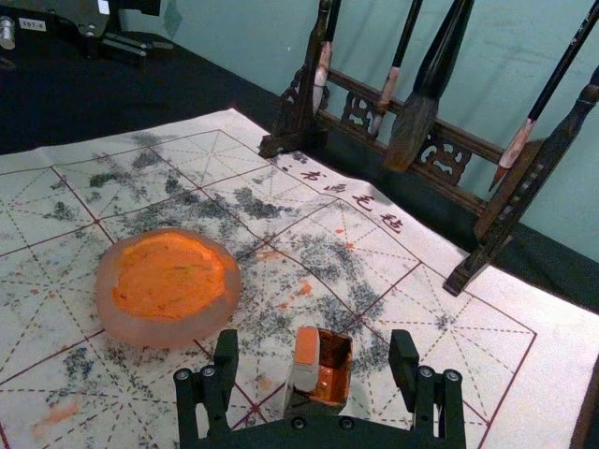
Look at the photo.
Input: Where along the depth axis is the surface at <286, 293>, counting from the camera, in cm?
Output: The surface at <286, 293> sits about 26.9 centimeters away.
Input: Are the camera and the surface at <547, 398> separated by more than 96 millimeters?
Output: yes
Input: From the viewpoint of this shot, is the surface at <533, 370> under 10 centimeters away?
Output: no
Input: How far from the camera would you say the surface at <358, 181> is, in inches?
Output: It's roughly 16.0 inches from the lens.
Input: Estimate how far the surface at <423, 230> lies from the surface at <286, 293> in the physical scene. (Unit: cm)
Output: I'd say 16.6 centimeters.
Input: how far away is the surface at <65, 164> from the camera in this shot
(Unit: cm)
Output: It's about 35.4 centimeters away.
